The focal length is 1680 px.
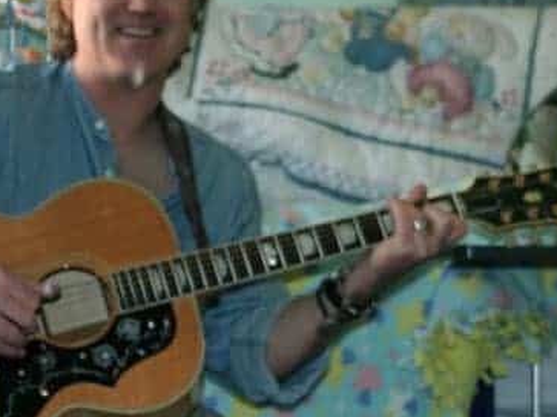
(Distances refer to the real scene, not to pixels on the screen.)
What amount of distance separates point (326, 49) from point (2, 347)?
3.61ft

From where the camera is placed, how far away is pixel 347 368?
9.90ft

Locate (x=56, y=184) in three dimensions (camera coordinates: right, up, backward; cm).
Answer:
(-31, 3, -236)

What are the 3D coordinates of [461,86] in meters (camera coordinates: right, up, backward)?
(0.33, 0.22, -3.06)

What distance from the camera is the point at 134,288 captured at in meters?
2.29

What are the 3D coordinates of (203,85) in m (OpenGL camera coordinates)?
(-0.14, 0.22, -3.08)

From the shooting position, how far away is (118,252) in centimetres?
231

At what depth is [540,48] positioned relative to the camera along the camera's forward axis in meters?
3.06

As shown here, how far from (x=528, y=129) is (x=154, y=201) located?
3.14 feet

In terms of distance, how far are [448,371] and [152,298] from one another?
0.81 m

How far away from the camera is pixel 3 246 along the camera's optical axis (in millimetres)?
2274

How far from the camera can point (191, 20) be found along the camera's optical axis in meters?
2.53

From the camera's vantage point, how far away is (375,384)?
300cm

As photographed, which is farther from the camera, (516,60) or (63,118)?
(516,60)

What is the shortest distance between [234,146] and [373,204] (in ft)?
0.90

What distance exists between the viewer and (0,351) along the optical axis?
2192mm

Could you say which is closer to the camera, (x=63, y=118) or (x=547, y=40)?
(x=63, y=118)

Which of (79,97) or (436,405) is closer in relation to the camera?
(79,97)

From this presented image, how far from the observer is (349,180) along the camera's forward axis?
3054 millimetres

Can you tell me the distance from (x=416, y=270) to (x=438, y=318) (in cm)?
9

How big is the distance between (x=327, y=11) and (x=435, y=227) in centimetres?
81
